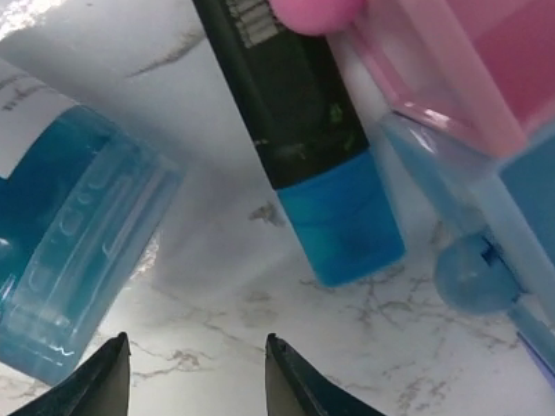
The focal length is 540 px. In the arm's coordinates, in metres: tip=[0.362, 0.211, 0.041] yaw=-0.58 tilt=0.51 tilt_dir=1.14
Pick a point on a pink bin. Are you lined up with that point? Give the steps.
Pink bin: pixel (492, 3)
Going straight down, the gripper lands at: (204, 311)
Error right in the image ~ 0.073 m
Error up in the image ~ 0.088 m
Image right, in the arm's axes = (cos(yaw), sin(yaw)) = (cos(-0.58), sin(-0.58)) = (0.836, -0.548)
Image up, in the arm's axes = (-sin(yaw), cos(yaw)) = (0.548, 0.836)
Move = error right * image right + error up * image up = 0.073 * (0.836, -0.548) + 0.088 * (0.548, 0.836) = (0.109, 0.034) m
Goal = tip + move = (0.362, 0.211) + (0.109, 0.034) = (0.471, 0.245) m
Distance to move = sqrt(0.109**2 + 0.034**2) = 0.114 m
Lined up (within 0.02 m)? 0.114 >= 0.02, so no
